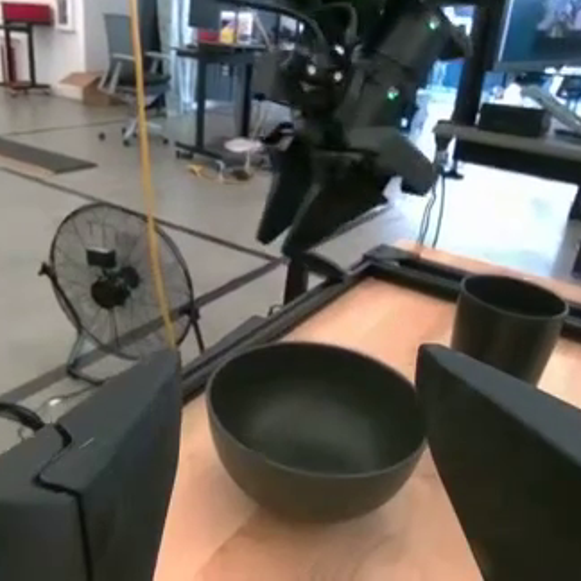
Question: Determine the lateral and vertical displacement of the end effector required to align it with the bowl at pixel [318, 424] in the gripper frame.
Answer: Right by 4.8 centimeters / down by 21.2 centimeters.

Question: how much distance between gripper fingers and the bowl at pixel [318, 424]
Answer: Approximately 35.5 centimeters.

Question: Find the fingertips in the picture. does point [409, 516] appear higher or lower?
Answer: Lower.

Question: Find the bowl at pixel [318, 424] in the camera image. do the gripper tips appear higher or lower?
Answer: Higher.

